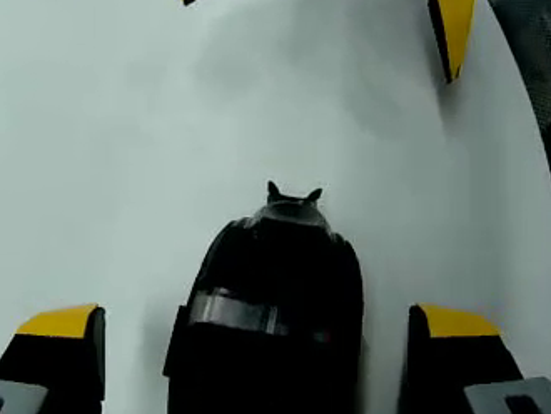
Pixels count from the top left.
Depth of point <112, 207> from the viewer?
Roughly 178 millimeters.
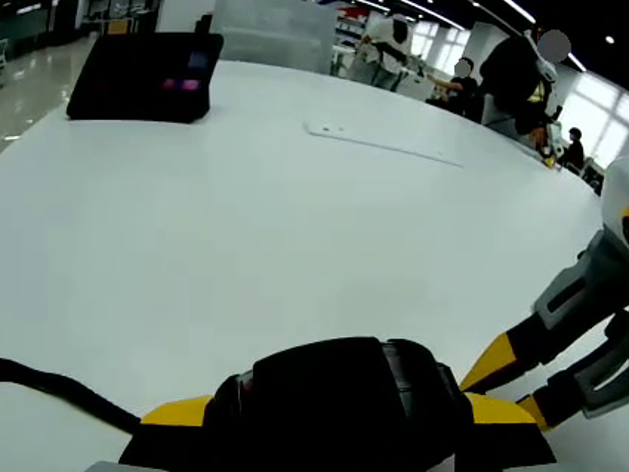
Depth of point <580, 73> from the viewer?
Roughly 3673 millimeters.
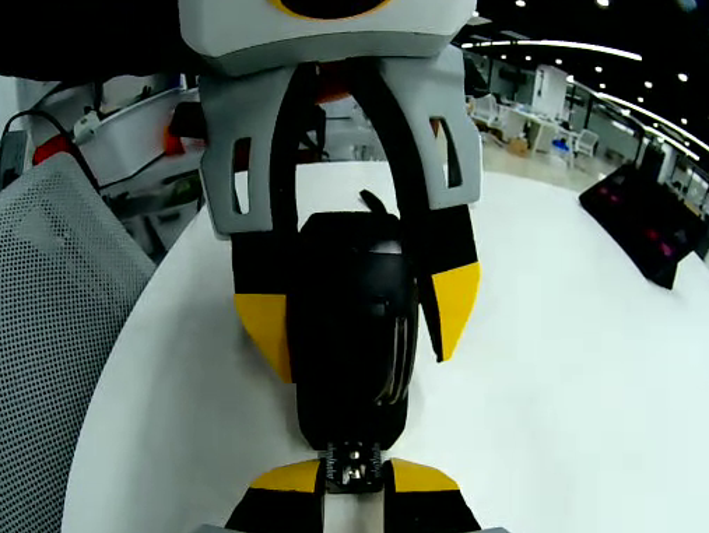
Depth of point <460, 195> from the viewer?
Roughly 104 millimeters.
